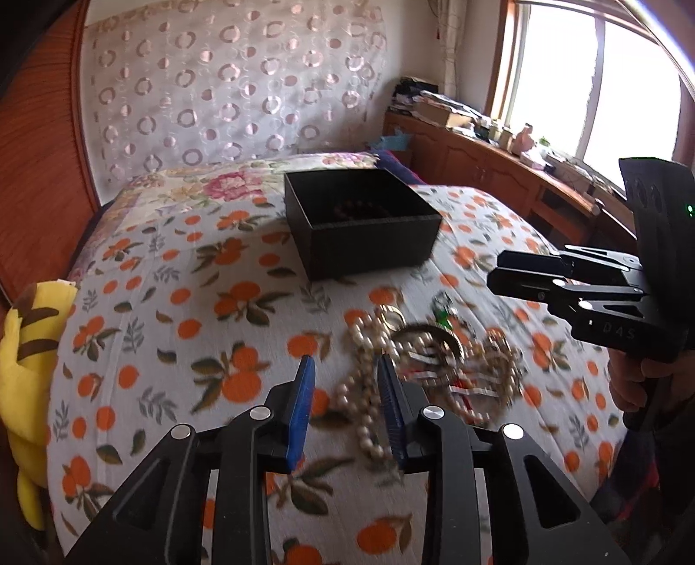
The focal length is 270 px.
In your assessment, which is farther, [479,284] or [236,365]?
[479,284]

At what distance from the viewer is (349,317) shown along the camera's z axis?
211 millimetres

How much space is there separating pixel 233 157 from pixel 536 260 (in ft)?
7.00

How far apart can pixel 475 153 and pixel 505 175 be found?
0.836ft

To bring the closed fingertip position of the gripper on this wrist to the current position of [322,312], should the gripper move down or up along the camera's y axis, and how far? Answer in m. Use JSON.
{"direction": "up", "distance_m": 0.021}

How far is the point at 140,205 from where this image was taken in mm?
784

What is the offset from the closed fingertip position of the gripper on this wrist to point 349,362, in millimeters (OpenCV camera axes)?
(2, 12, 53)

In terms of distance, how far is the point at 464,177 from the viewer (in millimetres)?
1439

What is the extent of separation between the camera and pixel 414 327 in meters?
0.20

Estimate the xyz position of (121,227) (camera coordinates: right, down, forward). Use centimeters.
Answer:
(-76.4, -23.2, 64.2)

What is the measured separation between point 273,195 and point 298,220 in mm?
149

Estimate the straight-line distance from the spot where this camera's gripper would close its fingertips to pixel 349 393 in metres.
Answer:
0.05

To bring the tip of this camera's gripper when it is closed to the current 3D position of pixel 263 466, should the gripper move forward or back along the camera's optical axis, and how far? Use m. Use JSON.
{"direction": "back", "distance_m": 0.068}

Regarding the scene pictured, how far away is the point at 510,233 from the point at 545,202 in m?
1.05

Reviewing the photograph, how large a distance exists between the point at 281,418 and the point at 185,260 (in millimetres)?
235

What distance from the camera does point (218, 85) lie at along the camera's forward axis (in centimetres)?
126.9

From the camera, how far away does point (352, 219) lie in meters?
0.30

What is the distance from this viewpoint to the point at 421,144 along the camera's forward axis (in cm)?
167.5

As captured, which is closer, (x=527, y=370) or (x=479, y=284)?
(x=527, y=370)

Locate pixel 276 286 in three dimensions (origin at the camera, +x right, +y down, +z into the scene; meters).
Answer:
(-0.061, -0.008, 0.227)

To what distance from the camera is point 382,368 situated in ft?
0.36

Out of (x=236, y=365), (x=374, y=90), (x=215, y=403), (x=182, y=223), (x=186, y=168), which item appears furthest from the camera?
(x=374, y=90)

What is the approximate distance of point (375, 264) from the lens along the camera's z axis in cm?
24.4

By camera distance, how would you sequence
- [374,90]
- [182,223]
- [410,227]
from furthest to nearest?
[374,90] → [182,223] → [410,227]

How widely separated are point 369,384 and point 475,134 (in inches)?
76.60

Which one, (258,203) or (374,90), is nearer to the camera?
(258,203)

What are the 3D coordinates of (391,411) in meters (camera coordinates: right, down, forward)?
(0.015, 0.039, 0.084)
